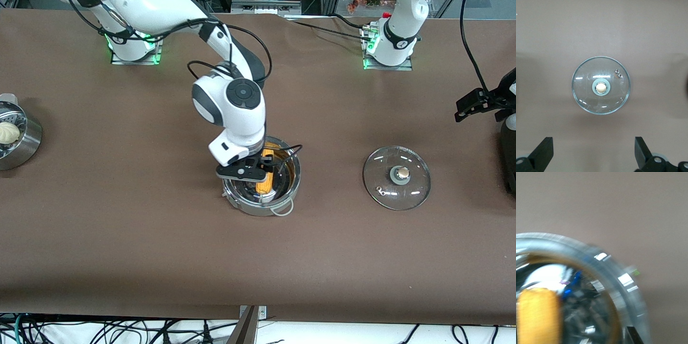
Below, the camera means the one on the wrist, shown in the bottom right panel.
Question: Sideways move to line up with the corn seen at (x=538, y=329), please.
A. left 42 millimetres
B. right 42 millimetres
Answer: A

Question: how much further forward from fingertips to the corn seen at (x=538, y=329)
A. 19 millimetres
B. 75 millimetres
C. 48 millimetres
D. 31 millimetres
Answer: C

